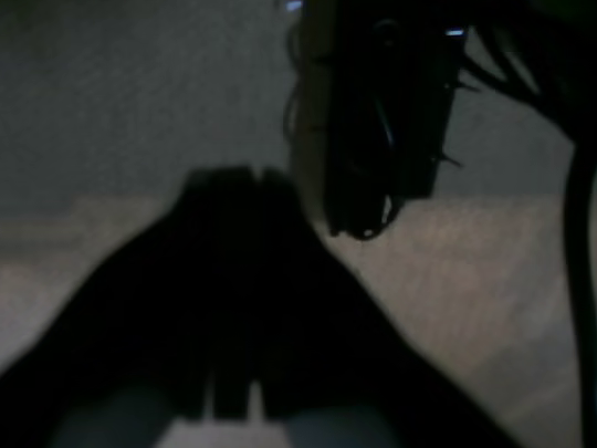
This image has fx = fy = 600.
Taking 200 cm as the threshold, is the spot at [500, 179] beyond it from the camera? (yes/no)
No

